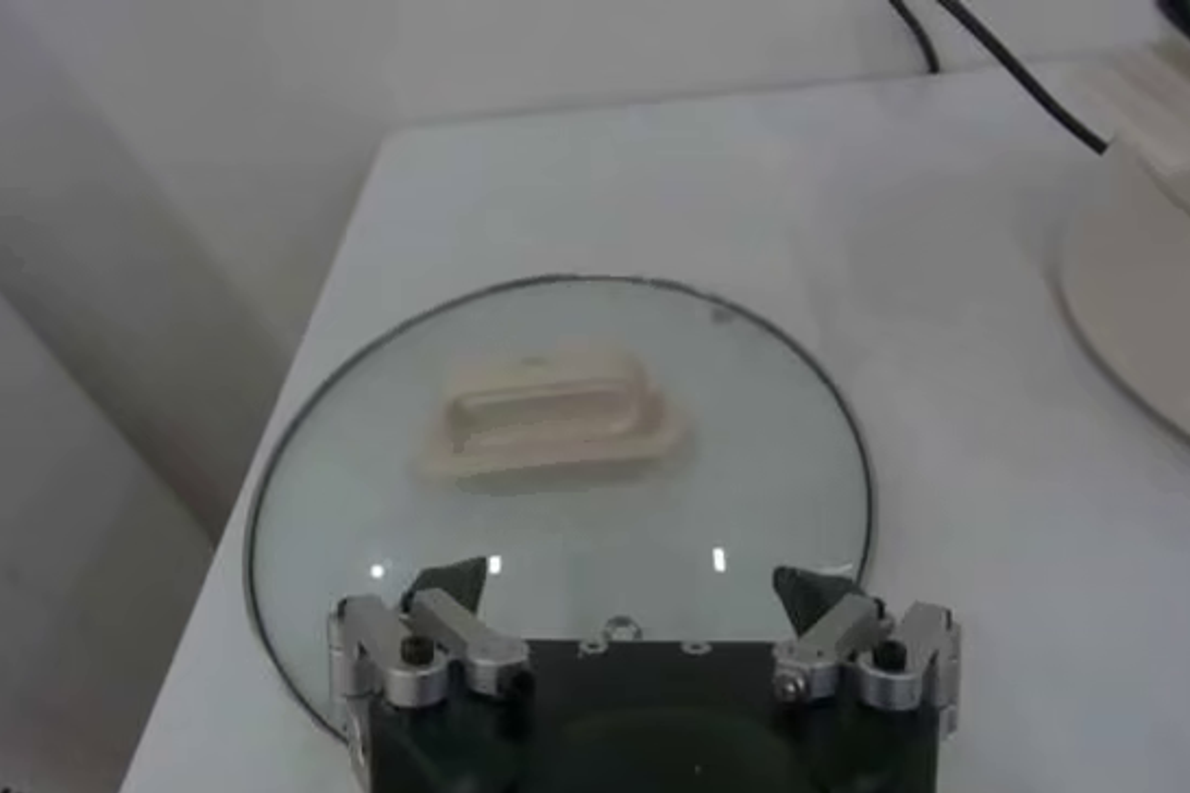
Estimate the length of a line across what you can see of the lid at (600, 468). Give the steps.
Physical size: about 28.2 cm
Endpoints: (248, 533), (852, 423)
Size in pixels = sqrt((852 - 248)^2 + (533 - 423)^2) = 614 px
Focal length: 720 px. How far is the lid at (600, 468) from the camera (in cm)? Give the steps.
Distance from the camera = focal length * physical size / size in pixels = 720 * 28.2 / 614 = 33.1 cm
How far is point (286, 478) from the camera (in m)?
0.342
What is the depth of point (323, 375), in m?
0.397
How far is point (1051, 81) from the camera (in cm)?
54.3
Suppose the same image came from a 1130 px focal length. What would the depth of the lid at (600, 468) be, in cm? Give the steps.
Distance from the camera = focal length * physical size / size in pixels = 1130 * 28.2 / 614 = 51.9 cm
